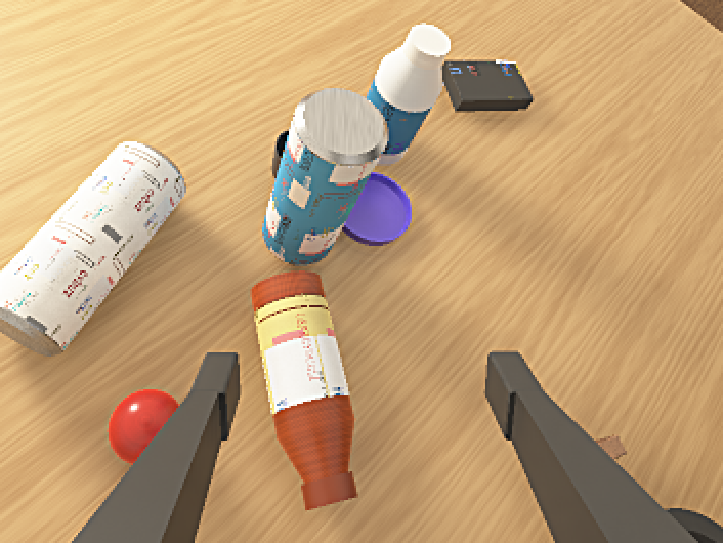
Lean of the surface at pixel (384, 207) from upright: 90 deg
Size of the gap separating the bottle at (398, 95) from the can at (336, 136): 0.069 meters
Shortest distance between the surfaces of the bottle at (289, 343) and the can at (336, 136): 0.021 meters
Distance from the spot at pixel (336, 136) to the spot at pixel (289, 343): 0.123 meters
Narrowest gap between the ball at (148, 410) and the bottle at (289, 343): 0.049 meters
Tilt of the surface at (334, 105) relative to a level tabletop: 0 deg
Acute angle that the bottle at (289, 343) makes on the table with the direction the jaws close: 76 deg
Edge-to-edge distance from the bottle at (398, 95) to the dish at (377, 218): 0.016 meters
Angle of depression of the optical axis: 60 deg
